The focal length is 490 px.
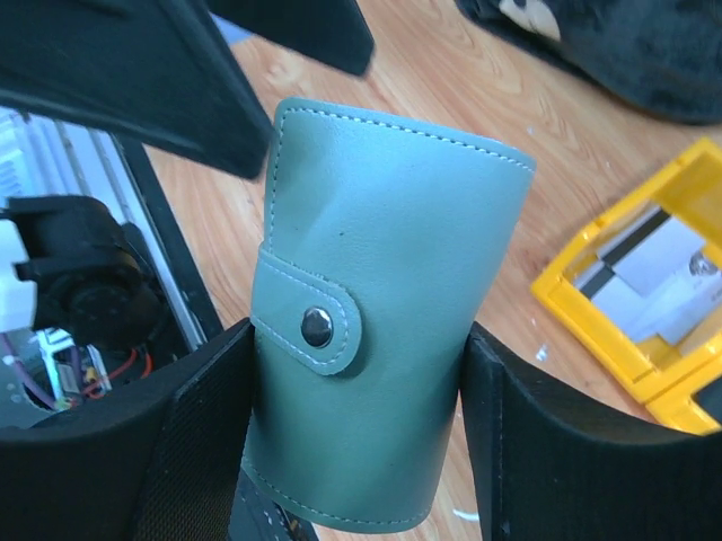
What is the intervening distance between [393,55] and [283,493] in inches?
20.33

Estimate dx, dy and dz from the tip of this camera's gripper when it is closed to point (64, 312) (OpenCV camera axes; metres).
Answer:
(-0.193, 0.009, 0.173)

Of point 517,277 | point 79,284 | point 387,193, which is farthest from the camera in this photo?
point 517,277

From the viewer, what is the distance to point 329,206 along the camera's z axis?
11.1 cm

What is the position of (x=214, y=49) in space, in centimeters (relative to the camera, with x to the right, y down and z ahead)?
(-2.7, -4.1, 8.9)

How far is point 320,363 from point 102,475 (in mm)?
56

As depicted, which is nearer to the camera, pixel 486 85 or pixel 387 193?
pixel 387 193

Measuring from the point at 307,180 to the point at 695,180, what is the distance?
0.407 metres

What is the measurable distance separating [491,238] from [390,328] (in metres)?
0.033

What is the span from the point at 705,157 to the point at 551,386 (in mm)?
384

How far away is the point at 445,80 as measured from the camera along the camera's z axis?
1.716ft

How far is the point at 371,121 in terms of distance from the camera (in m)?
0.107

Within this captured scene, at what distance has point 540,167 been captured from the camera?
47.0 cm

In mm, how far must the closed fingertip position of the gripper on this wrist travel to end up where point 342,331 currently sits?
39

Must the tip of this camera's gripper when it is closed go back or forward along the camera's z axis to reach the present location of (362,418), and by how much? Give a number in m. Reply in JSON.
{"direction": "back", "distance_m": 0.031}

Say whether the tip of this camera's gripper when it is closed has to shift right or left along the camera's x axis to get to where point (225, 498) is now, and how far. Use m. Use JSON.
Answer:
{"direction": "left", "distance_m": 0.031}

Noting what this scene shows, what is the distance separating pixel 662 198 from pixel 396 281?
1.357 ft

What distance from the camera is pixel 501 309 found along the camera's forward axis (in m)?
0.416

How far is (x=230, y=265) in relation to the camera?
45.7 centimetres

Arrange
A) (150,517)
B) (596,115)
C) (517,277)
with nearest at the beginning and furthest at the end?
(150,517), (517,277), (596,115)

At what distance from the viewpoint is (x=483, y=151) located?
110mm

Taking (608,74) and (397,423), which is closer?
(397,423)

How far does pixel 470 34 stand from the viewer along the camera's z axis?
546mm

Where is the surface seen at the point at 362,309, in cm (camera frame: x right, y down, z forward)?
(0.1, 0.9, 11.2)

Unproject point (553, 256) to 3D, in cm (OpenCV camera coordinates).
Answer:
(17.4, -1.3, 43.1)

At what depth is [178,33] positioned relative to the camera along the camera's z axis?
8.8 cm

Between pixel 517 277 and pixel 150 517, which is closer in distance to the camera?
pixel 150 517
